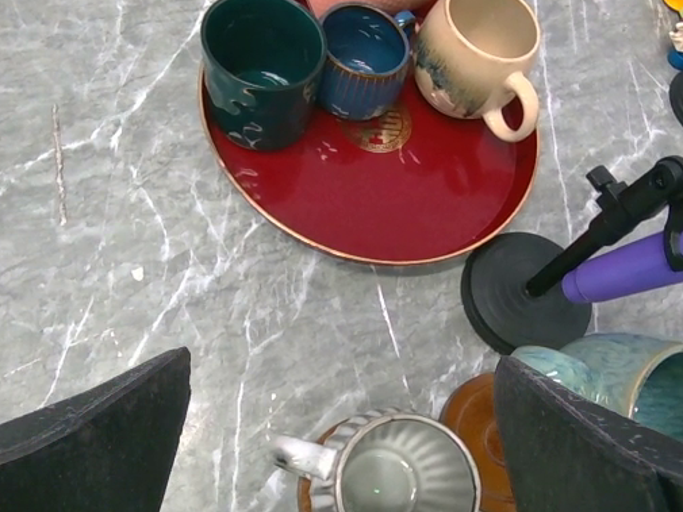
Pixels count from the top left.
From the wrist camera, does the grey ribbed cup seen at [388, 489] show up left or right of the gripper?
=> The answer is right.
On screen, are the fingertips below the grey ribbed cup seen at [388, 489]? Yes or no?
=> No.
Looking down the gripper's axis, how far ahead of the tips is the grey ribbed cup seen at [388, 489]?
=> 5.3 centimetres forward.
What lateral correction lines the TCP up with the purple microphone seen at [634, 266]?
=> My estimate is 18.2 centimetres to the right.
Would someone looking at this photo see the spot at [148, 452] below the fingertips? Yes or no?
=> Yes.
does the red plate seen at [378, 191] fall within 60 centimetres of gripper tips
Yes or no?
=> Yes
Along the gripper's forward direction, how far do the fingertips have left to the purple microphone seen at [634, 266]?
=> 15.8 centimetres or so.
